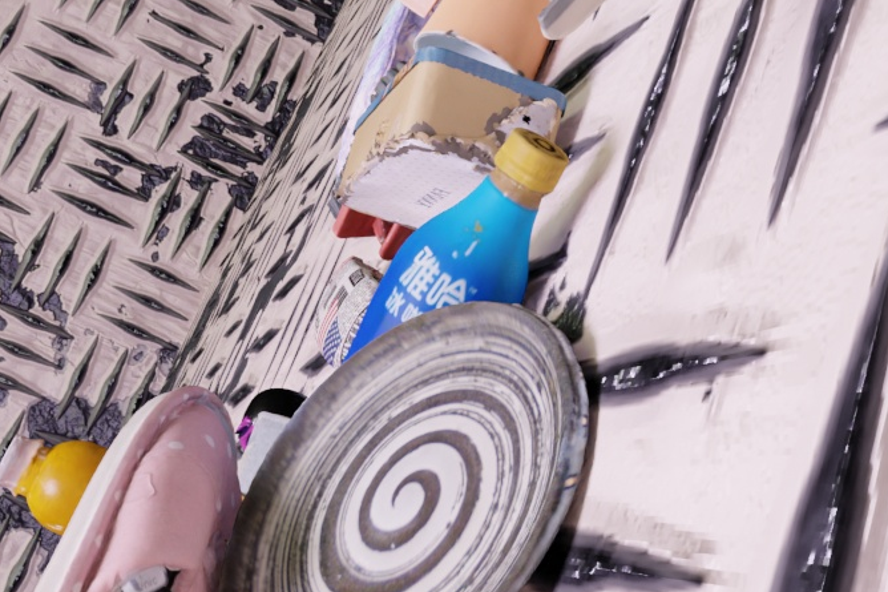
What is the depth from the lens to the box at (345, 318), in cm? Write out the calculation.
Edges: (370, 264), (325, 363)
True span across the line of sight: about 7.4 cm
Span in the image = sqrt((370 - 325)^2 + (363 - 264)^2) = 109 px
Focal length: about 1220 px
Distance = focal length * true span / span in the image = 1220 * 7.4 / 109 = 82.8 cm
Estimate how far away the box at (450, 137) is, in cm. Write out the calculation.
Edges: (395, 80), (554, 139)
True span across the line of sight: about 9.6 cm
Span in the image = sqrt((554 - 395)^2 + (139 - 80)^2) = 170 px
Distance = focal length * true span / span in the image = 1220 * 9.6 / 170 = 68.9 cm
